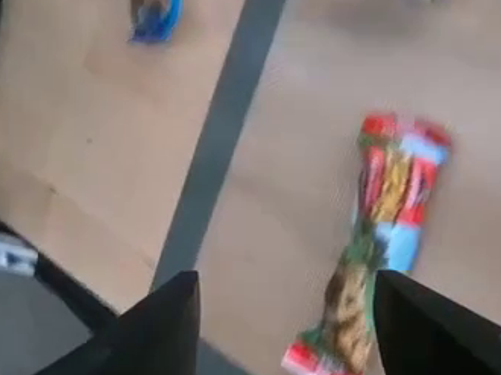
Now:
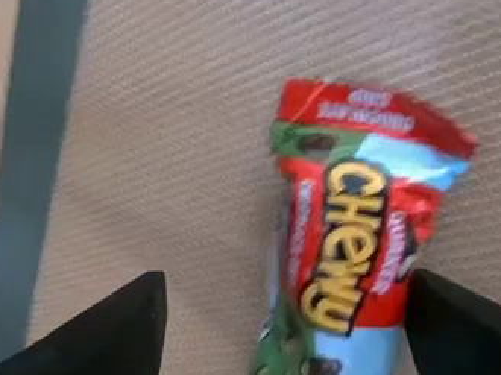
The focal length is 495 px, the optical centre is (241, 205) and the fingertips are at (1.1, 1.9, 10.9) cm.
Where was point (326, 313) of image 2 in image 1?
[382, 218]
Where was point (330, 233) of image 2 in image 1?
[385, 182]
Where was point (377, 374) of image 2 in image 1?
[408, 248]
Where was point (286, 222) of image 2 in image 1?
[363, 179]
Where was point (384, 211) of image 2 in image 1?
[410, 171]
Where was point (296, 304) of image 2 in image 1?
[367, 215]
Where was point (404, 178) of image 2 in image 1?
[420, 155]
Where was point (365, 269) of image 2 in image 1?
[401, 197]
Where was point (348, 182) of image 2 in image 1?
[394, 159]
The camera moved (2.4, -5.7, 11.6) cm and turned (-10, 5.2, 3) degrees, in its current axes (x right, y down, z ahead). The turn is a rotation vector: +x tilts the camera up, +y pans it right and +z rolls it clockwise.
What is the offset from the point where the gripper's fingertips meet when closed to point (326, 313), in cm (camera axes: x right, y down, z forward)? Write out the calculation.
Same point in image 1: (382, 218)
Lens distortion: small
Corrected for the turn = (382, 218) rotated by (10, -5.2, -3) degrees = (334, 125)
Parallax in y = 125 - 313 = -188 px
Pixels from centre = 125 - 205 = -80 px
Depth = (focal length * move down - pixels from centre * move ahead) / parallax = (495 * (-5.7) - (-80) * 11.6) / (-188) = (-2821.5 - (-928)) / (-188) = -1893.5 / (-188) = 10.1 cm
Right of the camera = (x - centre x) * depth / focal length = (326 - 241) * 10.1 / 495 = 1.7 cm
Down from the camera = (y - centre y) * depth / focal length = (313 - 205) * 10.1 / 495 = 2.2 cm
Offset = (right, down, depth) - fingertips = (1.7, 2.2, 10.1) - (1.1, 1.9, 10.9) = (0.6, 0.3, -0.8) cm
Between the fingers? yes
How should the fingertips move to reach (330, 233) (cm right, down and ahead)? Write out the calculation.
Same point in image 1: (385, 182)
Lens distortion: small
Corrected for the turn = (385, 182) rotated by (10, -5.2, -3) degrees = (337, 89)
Parallax in y = 89 - 233 = -144 px
Pixels from centre = 89 - 205 = -116 px
Depth = (focal length * move down - pixels from centre * move ahead) / parallax = (495 * (-5.7) - (-116) * 11.6) / (-144) = (-2821.5 - (-1345.6)) / (-144) = -1475.9 / (-144) = 10.2 cm
Right of the camera = (x - centre x) * depth / focal length = (330 - 241) * 10.2 / 495 = 1.8 cm
Down from the camera = (y - centre y) * depth / focal length = (233 - 205) * 10.2 / 495 = 0.6 cm
Offset = (right, down, depth) - fingertips = (1.8, 0.6, 10.2) - (1.1, 1.9, 10.9) = (0.7, -1.3, -0.7) cm
Between the fingers? maybe
